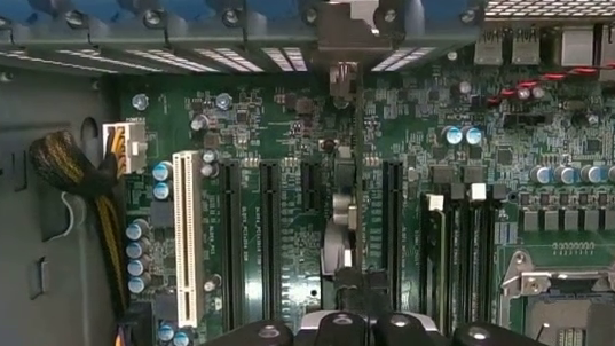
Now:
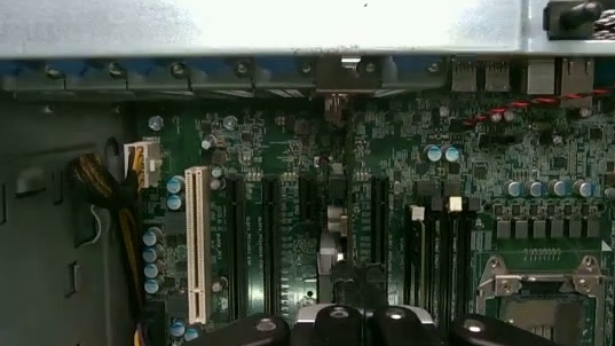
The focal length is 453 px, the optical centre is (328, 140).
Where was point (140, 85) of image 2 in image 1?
[105, 38]
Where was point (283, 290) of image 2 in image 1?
[284, 289]
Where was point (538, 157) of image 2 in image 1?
[570, 140]
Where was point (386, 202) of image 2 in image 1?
[399, 190]
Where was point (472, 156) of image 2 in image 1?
[495, 138]
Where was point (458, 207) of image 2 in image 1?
[481, 196]
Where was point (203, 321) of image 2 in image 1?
[194, 324]
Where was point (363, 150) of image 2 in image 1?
[373, 132]
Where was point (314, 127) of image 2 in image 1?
[318, 107]
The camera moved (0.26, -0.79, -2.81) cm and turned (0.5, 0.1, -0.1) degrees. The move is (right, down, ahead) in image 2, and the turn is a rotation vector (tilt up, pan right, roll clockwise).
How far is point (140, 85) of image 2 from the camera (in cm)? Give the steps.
Match in image 1: (105, 38)
Lens distortion: small
With the camera's turn undone = (105, 38) rotated by (-0.5, -0.1, 0.1) degrees = (105, 42)
Parallax in y = 42 - 85 = -43 px
Pixels from centre = 42 - 140 = -98 px
Depth = (focal length × move down - pixels from centre × move ahead) / parallax = (453 × (-0.79) - (-98) × (-2.81)) / (-43) = (-357.87 - 275.38) / (-43) = -633.25 / (-43) = 14.7 cm
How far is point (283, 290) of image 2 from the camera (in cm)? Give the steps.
Match in image 1: (284, 289)
Lens distortion: small
With the camera's turn undone = (284, 289) rotated by (-0.5, -0.1, 0.1) degrees = (283, 293)
Parallax in y = 293 - 290 = 3 px, too small to triangulate
Estimated depth ≈ 25.9 cm
